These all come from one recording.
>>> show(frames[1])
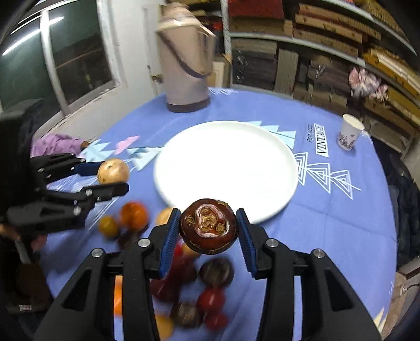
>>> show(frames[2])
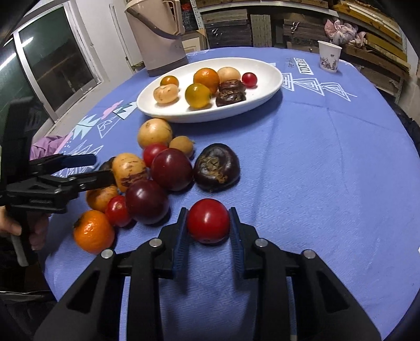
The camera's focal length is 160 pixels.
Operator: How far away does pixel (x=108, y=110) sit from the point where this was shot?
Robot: 0.378 meters
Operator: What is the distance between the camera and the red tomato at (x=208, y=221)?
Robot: 0.102 meters
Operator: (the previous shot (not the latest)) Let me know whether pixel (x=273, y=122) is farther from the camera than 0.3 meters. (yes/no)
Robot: Yes
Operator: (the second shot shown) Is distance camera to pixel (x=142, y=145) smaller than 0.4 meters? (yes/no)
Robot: Yes
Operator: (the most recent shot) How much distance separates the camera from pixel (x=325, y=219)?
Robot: 0.105 meters
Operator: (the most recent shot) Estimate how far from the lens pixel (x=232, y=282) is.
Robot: 0.097 meters
